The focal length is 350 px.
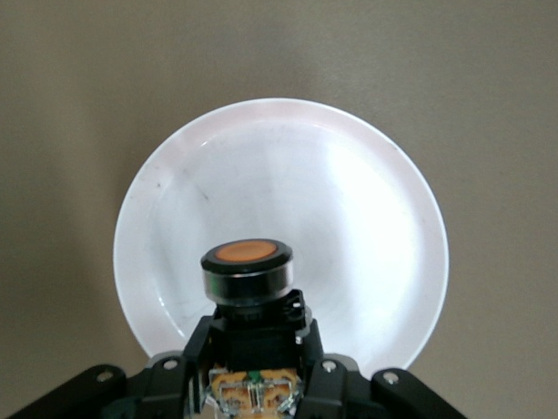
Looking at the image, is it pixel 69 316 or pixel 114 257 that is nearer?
pixel 114 257

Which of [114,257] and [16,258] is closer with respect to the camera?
[114,257]

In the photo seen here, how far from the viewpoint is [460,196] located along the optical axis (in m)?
0.199

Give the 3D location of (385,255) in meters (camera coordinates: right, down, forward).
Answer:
(0.061, 0.027, 0.202)

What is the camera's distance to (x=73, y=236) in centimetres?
21.7

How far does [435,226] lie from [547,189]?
0.071 m

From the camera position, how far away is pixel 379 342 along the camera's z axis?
0.207 meters

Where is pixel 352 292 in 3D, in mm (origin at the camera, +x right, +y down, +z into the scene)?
(44, 49, 208)

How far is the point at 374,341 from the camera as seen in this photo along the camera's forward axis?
0.683ft

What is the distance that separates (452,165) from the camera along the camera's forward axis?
0.197m

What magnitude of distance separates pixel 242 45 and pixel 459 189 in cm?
14.6

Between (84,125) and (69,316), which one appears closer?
(84,125)

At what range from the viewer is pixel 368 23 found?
18.7 cm

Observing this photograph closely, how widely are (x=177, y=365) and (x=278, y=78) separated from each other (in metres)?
0.150

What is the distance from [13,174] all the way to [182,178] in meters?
0.107

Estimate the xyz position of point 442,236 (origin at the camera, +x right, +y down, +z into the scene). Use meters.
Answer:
(0.088, 0.014, 0.186)

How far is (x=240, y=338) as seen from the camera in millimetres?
129

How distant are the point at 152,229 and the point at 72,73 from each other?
99 mm

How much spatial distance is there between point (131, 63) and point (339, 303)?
183 millimetres

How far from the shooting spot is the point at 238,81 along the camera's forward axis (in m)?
0.196

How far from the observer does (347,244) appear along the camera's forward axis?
0.203 meters
